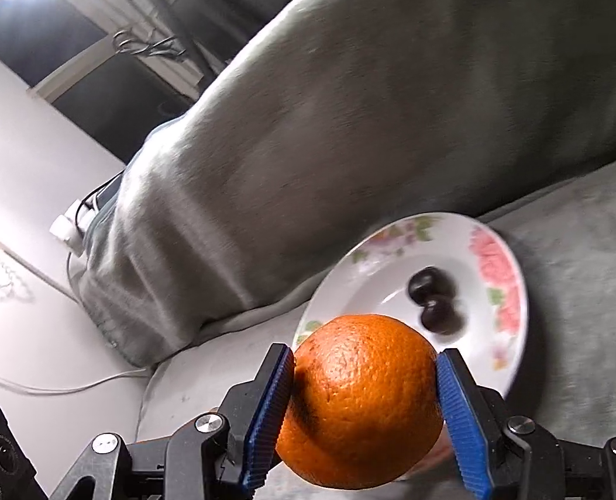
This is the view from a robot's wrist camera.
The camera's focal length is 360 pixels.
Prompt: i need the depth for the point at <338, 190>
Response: 25.5cm.

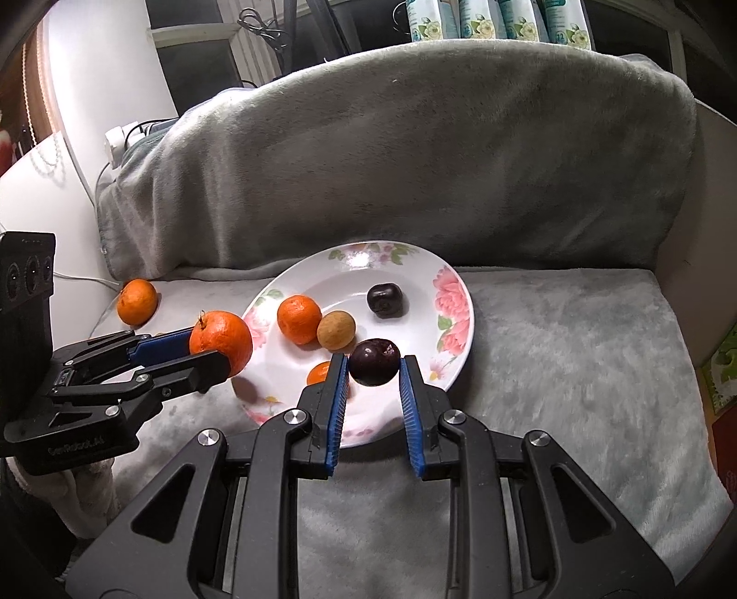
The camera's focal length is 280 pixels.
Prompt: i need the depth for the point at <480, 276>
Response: 23.4cm.

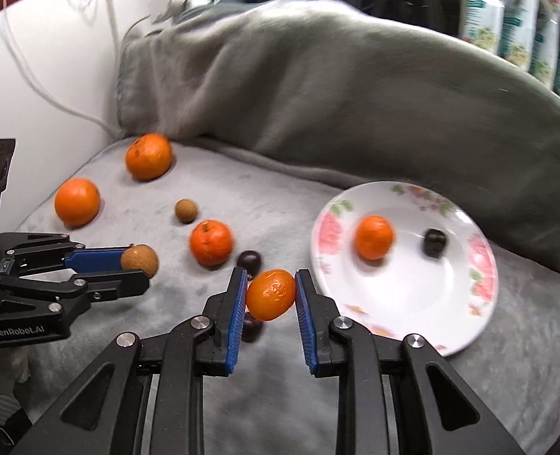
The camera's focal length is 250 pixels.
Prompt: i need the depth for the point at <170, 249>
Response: 22.8cm.

